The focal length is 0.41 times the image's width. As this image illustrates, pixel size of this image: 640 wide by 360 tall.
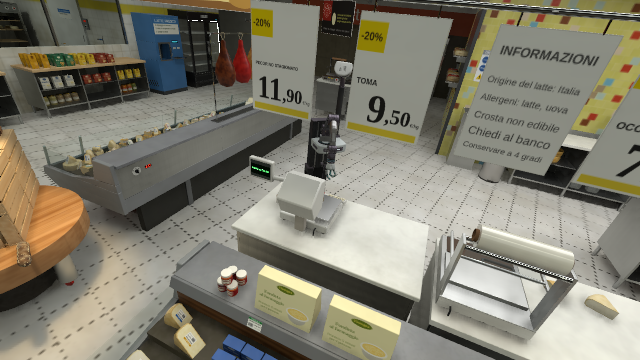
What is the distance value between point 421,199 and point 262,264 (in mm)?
3072

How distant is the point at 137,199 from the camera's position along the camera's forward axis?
2.675m

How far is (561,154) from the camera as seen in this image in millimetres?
4371

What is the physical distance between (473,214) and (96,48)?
825.2 centimetres

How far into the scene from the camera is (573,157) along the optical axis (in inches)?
175.93

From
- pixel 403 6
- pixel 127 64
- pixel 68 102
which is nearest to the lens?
pixel 68 102

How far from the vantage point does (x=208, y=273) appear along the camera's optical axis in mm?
1511

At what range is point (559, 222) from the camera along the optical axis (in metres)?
3.894

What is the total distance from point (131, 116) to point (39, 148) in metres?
1.790

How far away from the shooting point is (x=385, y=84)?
3.284ft

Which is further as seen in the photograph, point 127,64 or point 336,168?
point 127,64

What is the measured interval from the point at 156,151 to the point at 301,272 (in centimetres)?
191.6

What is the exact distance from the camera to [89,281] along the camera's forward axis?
7.821 feet

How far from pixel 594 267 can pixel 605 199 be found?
2.309 m

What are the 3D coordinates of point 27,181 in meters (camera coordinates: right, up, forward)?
(-2.350, -0.012, 2.230)

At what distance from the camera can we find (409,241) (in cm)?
189.9

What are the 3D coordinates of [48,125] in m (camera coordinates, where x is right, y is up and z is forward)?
(-4.921, 0.988, 5.031)

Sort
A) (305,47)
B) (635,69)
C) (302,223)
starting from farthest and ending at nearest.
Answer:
(635,69)
(302,223)
(305,47)

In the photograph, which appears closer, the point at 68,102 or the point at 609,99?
the point at 609,99

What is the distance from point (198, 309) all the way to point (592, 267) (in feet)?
13.489

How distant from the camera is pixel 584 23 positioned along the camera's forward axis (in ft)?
13.229

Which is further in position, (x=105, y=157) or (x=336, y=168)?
(x=336, y=168)

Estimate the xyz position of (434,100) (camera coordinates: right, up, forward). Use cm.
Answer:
(415.2, 288.3, 1006.4)
